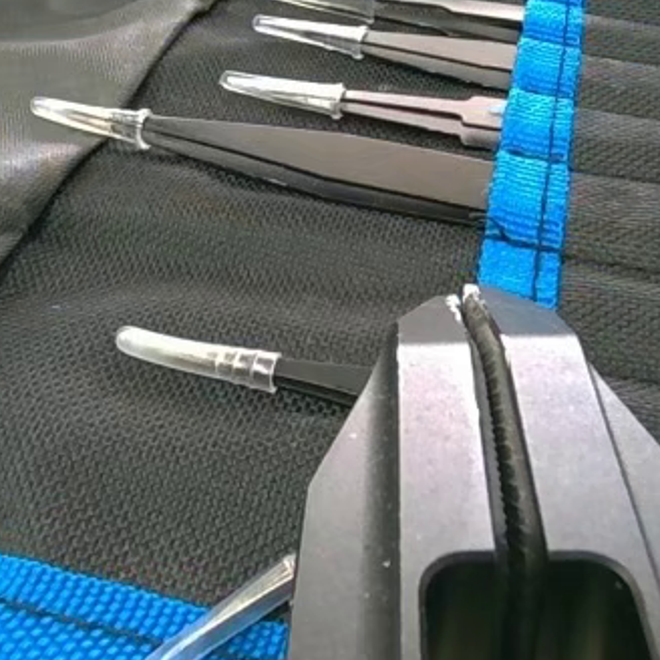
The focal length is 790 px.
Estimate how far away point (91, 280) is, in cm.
13.4
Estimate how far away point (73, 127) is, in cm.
15.5
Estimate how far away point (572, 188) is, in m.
0.142
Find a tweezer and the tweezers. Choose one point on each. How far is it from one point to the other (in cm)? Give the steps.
Tweezer: at (475, 61), depth ≈ 17.2 cm
Tweezers: at (345, 168), depth ≈ 14.5 cm
Difference across the image ≈ 3.8 cm
Depth difference = 17.2 − 14.5 = 2.7 cm
Straight-line distance = √(difference across the image² + depth difference²) = √(3.8² + 2.7²) = 4.7 cm
